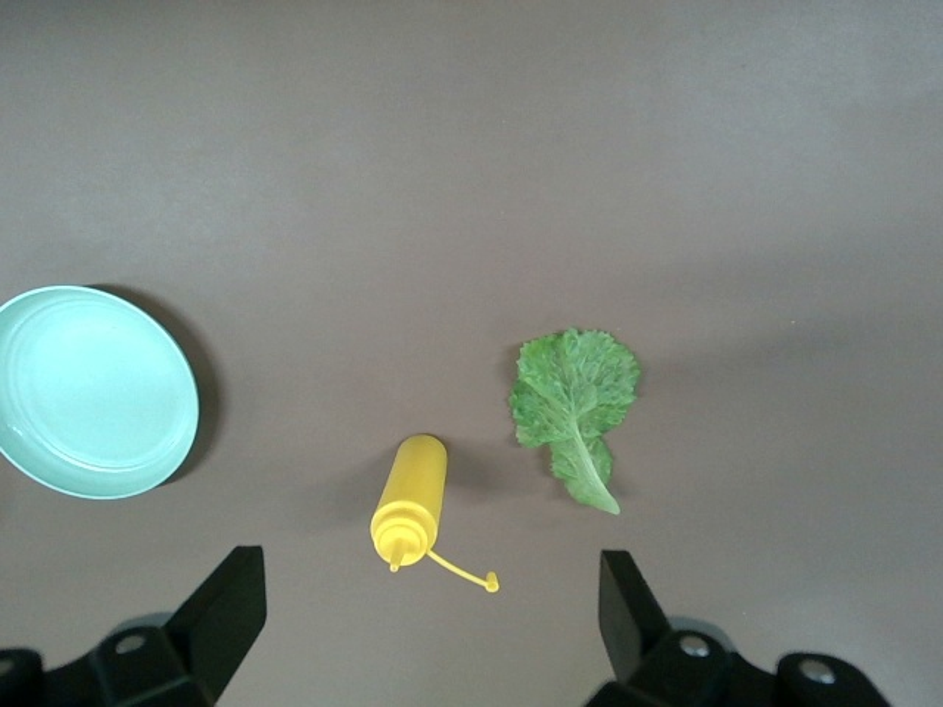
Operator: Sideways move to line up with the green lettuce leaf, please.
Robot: 0.10 m to the right or so.
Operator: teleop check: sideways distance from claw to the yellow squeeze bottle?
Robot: For the yellow squeeze bottle: 0.04 m to the left.
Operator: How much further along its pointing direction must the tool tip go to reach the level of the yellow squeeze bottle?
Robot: About 0.22 m along the axis.
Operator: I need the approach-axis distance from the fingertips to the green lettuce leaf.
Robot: 0.34 m.
